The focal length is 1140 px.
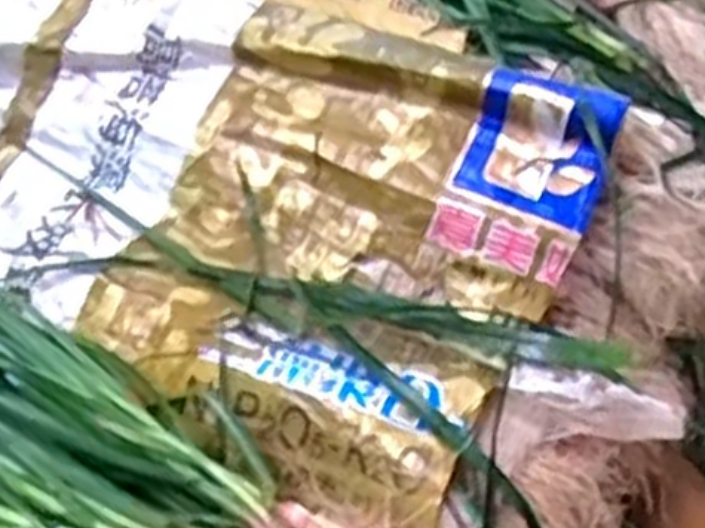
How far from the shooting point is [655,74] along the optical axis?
913 millimetres

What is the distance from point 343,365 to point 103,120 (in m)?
0.273

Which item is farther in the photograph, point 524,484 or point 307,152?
point 307,152

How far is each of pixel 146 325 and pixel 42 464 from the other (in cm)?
10.8

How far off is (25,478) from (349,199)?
0.266 meters

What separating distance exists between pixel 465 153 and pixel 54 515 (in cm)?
33.8

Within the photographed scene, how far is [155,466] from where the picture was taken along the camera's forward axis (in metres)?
0.673

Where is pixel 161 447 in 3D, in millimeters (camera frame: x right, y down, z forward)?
(-107, 104, 671)

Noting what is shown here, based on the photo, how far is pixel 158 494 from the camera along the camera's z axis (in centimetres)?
68.5

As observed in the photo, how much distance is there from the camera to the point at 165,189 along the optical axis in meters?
0.812

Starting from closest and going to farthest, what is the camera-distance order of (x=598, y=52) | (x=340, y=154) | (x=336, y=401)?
(x=336, y=401)
(x=340, y=154)
(x=598, y=52)

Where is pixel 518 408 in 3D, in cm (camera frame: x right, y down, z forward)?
(10.3, 8.9, 69.6)

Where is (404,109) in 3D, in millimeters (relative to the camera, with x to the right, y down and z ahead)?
(36, -108, 787)

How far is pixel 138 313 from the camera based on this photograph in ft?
2.428

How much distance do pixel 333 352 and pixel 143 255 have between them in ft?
0.492

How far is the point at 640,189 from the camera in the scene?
79.2 centimetres

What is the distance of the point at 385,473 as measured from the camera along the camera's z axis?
66.9 cm

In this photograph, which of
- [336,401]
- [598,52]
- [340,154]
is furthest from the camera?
[598,52]

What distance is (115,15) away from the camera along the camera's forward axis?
32.78 inches

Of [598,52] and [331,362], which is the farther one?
[598,52]

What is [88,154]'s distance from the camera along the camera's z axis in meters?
0.831

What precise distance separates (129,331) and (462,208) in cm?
22.6

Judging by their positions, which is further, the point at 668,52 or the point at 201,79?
the point at 668,52
